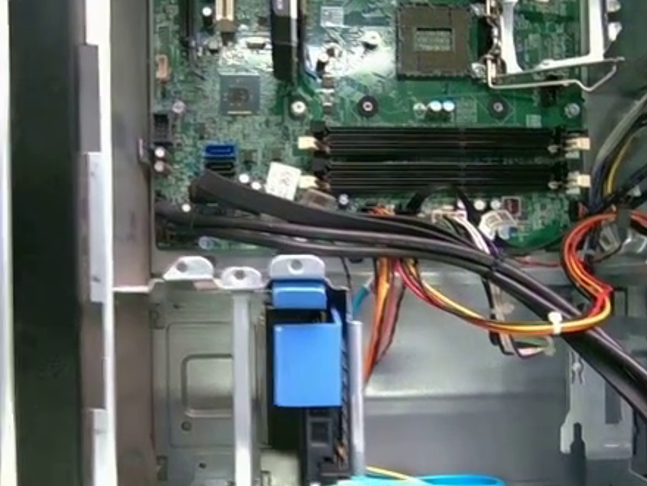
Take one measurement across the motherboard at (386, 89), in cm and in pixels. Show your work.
True span ≈ 24.4 cm
Edge pixels: (153, 89), (583, 89)
Span in the image = 583 - 153 = 430 px
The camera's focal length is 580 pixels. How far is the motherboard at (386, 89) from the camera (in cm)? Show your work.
Distance from the camera = focal length * true span / span in the image = 580 * 24.4 / 430 = 32.9 cm
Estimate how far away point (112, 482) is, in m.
0.174
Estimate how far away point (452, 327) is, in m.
0.348
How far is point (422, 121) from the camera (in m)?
0.328
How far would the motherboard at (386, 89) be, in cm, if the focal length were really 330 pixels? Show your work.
Distance from the camera = focal length * true span / span in the image = 330 * 24.4 / 430 = 18.7 cm
